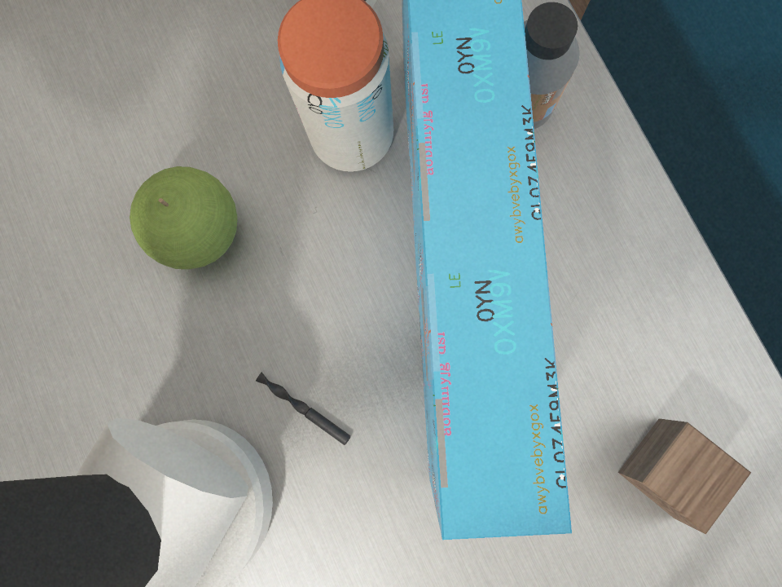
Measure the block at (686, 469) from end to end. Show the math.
True size ≈ 5.2 cm
Edges: (659, 505), (710, 440)
Apparent size = √((710 - 659)² + (505 - 440)²) = 83 px
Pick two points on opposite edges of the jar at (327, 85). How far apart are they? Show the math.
True size ≈ 5.9 cm
Edges: (289, 88), (390, 81)
Apparent size = √((390 - 289)² + (88 - 81)²) = 101 px
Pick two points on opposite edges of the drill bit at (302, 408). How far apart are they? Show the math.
True size ≈ 7.8 cm
Edges: (258, 376), (348, 441)
Apparent size = √((348 - 258)² + (441 - 376)²) = 111 px
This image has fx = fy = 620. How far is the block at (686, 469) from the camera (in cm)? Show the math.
Depth = focal length · true size / apparent size = 620 · 5.2 / 83 = 38.8 cm
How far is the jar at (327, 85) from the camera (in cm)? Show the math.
Depth = focal length · true size / apparent size = 620 · 5.9 / 101 = 36.2 cm
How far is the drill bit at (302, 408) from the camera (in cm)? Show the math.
Depth = focal length · true size / apparent size = 620 · 7.8 / 111 = 43.6 cm
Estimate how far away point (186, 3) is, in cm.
48.9
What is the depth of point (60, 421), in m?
0.444
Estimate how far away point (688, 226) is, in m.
0.451
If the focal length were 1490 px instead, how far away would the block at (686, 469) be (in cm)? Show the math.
Depth = focal length · true size / apparent size = 1490 · 5.2 / 83 = 93.3 cm
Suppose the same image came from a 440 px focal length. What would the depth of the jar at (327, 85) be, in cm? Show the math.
Depth = focal length · true size / apparent size = 440 · 5.9 / 101 = 25.7 cm
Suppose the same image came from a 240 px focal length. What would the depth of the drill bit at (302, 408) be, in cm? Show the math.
Depth = focal length · true size / apparent size = 240 · 7.8 / 111 = 16.9 cm
